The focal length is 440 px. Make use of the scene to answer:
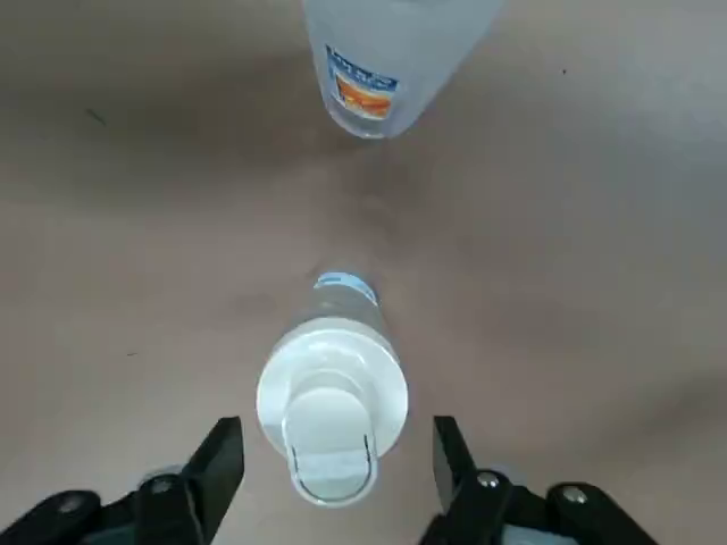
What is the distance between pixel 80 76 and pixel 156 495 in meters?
0.387

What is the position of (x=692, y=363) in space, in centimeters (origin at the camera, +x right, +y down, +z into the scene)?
(31.5, 8.6, 41.9)

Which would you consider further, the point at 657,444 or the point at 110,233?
the point at 657,444

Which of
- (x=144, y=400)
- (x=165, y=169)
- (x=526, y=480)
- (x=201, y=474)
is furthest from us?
(x=526, y=480)

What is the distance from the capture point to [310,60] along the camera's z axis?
0.368 m

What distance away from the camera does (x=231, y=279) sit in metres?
0.389

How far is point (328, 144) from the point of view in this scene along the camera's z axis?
1.238ft

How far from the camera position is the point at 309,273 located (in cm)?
39.1

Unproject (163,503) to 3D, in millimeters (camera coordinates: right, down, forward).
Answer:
(-45, 51, 97)

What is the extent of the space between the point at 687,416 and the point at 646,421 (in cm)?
4.1

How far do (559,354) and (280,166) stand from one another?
0.308 m

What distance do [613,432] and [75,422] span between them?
1.669 feet

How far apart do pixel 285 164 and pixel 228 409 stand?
0.750 feet

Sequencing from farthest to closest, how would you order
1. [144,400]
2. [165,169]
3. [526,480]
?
[526,480], [144,400], [165,169]

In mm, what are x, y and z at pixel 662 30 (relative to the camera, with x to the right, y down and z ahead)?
(257, -211, 377)

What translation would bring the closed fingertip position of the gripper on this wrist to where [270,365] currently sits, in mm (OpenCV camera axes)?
(-29, -18, 20)

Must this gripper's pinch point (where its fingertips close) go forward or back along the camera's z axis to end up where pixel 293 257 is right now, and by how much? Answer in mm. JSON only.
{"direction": "forward", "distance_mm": 233}

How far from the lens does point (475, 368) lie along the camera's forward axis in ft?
1.345

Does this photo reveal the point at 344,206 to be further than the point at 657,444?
No

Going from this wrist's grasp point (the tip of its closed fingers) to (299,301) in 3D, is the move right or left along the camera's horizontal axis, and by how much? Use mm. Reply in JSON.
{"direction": "left", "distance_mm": 50}

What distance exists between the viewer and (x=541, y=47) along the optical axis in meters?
0.375

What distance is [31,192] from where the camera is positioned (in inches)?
14.61

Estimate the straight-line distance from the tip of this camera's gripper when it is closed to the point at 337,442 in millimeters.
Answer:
14

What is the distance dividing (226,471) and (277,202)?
0.282m

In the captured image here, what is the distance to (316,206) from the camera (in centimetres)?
38.4

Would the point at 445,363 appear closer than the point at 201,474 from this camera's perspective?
No

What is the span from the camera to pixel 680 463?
0.433 meters
